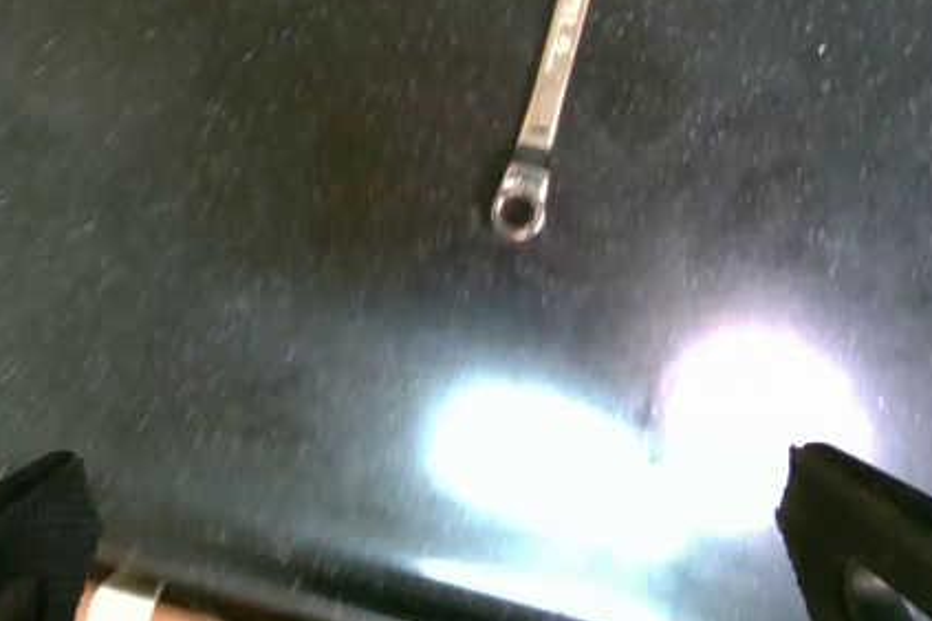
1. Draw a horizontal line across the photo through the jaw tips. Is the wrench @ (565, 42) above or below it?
above
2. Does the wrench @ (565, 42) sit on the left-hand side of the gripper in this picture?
no
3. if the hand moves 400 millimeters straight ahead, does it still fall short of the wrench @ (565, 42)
no
